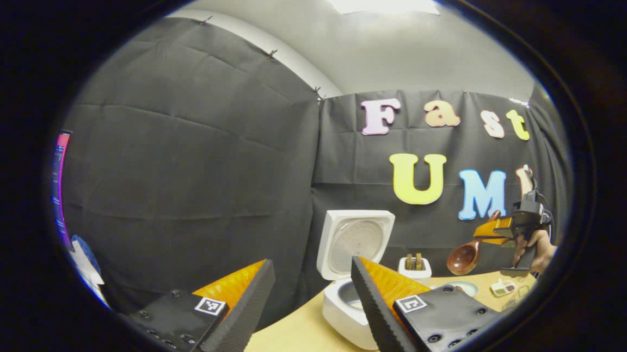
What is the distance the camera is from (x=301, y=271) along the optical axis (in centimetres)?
107.1

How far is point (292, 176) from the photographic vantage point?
109.2 centimetres

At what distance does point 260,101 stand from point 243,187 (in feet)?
1.798

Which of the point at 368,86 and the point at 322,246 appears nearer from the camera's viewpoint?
the point at 322,246

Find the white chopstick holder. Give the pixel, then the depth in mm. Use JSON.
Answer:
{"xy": [414, 268], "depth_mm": 476}

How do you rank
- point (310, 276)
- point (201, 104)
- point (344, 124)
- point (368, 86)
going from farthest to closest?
point (368, 86)
point (344, 124)
point (310, 276)
point (201, 104)

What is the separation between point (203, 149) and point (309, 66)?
8.839 ft

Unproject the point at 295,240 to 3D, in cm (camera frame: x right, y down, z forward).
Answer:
(-11.6, 48.6, 106.8)

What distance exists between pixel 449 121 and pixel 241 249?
152.8 centimetres

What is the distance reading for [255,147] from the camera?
2.808 ft

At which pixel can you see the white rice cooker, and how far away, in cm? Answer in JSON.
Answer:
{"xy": [344, 308], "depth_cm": 32.5}

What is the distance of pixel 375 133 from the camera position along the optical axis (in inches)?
44.26

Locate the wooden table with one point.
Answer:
[297,340]

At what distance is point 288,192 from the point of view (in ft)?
3.479

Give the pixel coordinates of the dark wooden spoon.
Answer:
[464, 257]

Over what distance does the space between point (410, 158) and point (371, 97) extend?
26.80 inches

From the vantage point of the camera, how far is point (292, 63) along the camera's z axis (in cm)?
199.9

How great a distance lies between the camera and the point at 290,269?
1.001m

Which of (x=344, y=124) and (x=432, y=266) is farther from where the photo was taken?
(x=344, y=124)

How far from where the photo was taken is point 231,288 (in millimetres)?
83

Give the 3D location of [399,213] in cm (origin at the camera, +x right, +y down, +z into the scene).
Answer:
(49.3, 24.0, 89.0)
